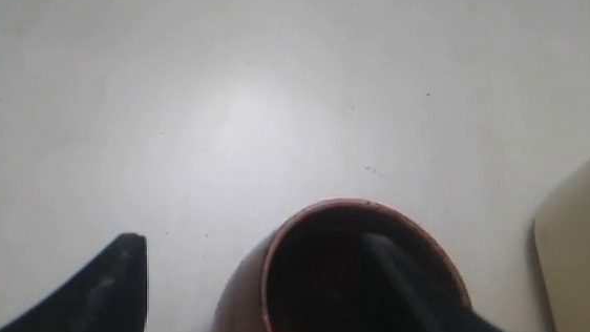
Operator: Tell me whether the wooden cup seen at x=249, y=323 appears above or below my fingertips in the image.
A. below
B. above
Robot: A. below
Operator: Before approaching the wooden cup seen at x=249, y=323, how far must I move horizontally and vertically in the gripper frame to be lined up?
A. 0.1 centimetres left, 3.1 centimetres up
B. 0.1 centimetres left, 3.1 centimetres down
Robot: B. 0.1 centimetres left, 3.1 centimetres down
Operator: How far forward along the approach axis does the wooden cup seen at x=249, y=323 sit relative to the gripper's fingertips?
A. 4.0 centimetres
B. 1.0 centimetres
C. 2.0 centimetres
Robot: C. 2.0 centimetres
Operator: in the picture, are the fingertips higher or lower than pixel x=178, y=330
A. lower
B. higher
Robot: B. higher
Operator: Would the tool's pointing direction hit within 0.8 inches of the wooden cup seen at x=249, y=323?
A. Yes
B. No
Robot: B. No
